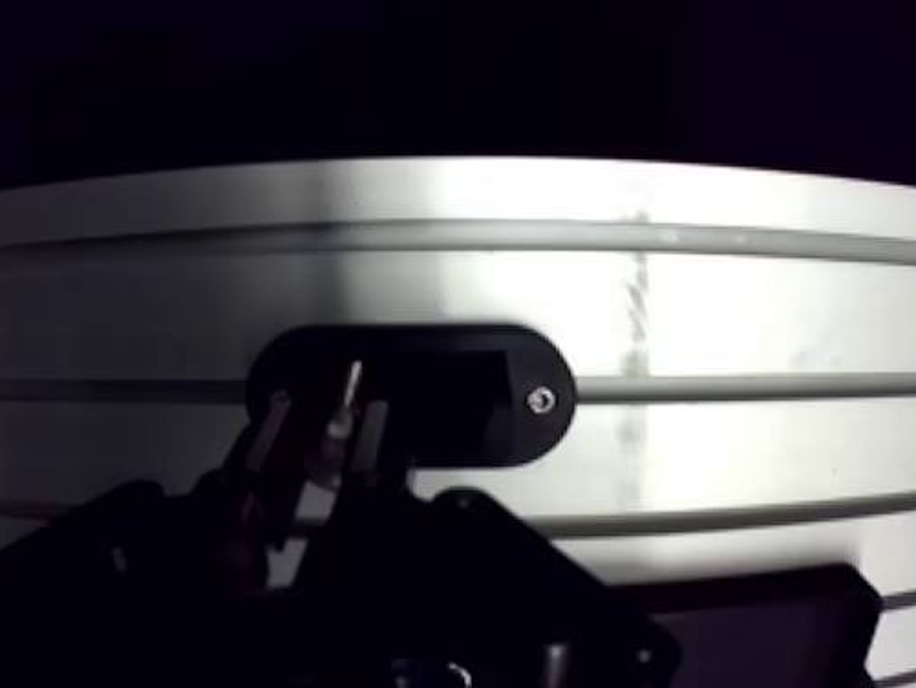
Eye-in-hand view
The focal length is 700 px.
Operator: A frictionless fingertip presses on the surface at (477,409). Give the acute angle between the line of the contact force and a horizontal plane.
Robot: 89°
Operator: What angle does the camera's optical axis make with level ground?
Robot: 78°
